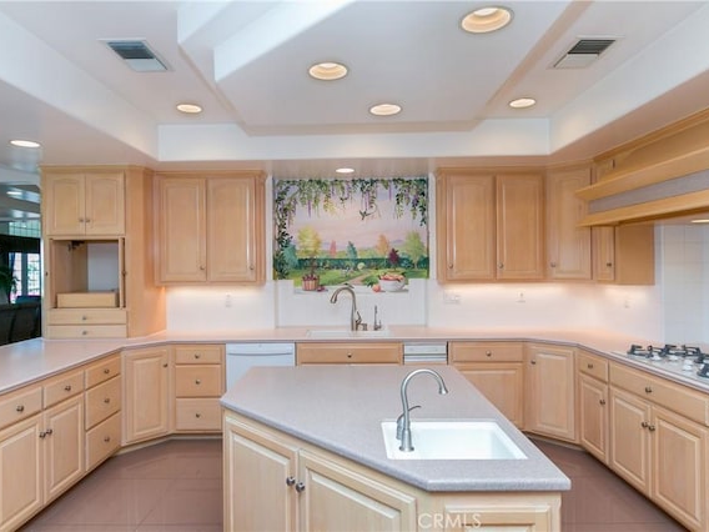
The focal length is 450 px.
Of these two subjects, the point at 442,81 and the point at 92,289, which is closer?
the point at 442,81

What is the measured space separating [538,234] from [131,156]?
3.42 metres

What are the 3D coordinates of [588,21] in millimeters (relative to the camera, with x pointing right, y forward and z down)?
(1116, 2148, -1164)

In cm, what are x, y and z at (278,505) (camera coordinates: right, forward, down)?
(-29, 172, 93)

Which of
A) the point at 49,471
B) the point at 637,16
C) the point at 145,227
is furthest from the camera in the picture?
the point at 145,227

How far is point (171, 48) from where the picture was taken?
2.35 meters

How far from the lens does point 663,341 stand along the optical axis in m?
3.25

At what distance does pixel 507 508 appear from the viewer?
1.28 metres

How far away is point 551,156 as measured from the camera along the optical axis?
3.60 m

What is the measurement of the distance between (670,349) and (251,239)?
3209mm

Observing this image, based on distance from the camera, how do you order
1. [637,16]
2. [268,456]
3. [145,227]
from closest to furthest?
[268,456], [637,16], [145,227]

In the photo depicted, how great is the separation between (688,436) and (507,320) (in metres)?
1.97

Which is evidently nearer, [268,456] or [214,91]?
[268,456]

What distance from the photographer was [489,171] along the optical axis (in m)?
3.93

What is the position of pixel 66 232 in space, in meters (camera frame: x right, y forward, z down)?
(-2.36, 3.61, -0.27)

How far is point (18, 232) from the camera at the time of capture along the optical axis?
10666 millimetres

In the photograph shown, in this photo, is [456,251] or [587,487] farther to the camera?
[456,251]

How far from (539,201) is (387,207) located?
135 cm

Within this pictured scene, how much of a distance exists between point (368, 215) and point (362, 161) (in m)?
0.70

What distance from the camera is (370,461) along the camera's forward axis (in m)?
1.38

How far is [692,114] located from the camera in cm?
259

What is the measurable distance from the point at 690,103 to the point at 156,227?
12.8 feet

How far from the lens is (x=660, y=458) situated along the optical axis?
8.26ft
